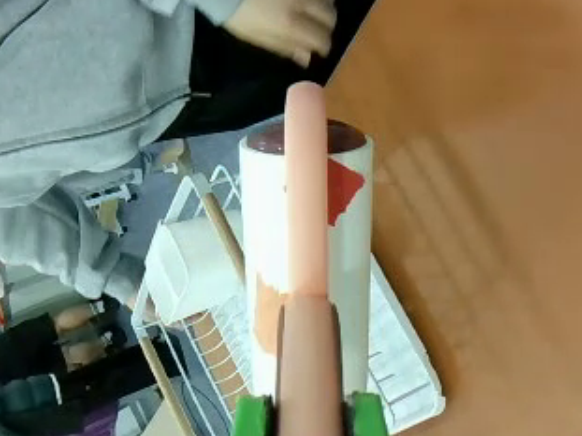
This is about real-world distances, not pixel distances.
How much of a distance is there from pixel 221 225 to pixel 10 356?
15.116 ft

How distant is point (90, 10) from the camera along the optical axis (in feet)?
1.922

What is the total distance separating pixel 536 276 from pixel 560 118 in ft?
0.415

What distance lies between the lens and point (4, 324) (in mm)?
5090

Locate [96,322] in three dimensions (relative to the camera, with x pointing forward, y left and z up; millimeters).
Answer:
(5185, 1543, -809)

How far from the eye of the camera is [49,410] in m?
3.672

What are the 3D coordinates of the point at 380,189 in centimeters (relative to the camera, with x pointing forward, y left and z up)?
(63.9, -8.4, 2.7)

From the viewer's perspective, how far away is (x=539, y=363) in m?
0.514

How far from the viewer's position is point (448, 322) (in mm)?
603

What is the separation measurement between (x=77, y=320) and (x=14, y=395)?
1496 millimetres

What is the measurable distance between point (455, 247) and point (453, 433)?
0.651 feet

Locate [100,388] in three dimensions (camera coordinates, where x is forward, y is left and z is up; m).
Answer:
(3.806, 1.130, -0.984)

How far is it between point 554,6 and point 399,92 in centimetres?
18.4

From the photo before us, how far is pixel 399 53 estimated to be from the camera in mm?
564

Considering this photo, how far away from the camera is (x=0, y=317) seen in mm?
5114

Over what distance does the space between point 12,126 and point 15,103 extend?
0.023 meters

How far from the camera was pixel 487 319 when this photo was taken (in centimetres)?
55.6

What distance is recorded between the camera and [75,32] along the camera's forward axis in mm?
587
